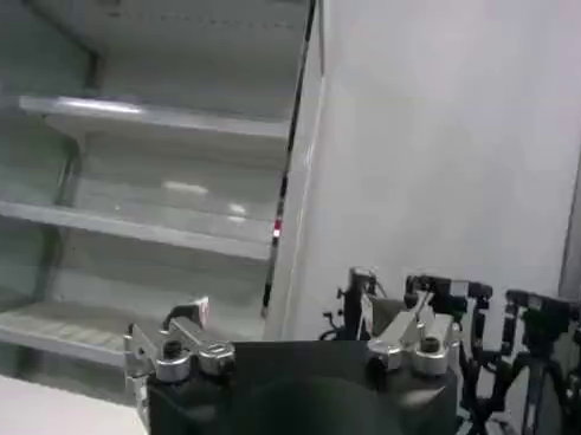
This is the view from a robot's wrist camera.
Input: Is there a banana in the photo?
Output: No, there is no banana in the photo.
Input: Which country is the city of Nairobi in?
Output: Nairobi is in Kenya.
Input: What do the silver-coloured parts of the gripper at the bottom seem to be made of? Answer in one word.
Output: Metal
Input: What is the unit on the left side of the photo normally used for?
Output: It is normally used for storing or displaying items on its shelves.
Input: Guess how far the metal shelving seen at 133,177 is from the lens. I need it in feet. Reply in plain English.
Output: The metal shelving seen at 133,177 sits about 5.0 feet away.
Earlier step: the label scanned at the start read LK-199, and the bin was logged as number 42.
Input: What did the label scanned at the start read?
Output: The label read LK-199.
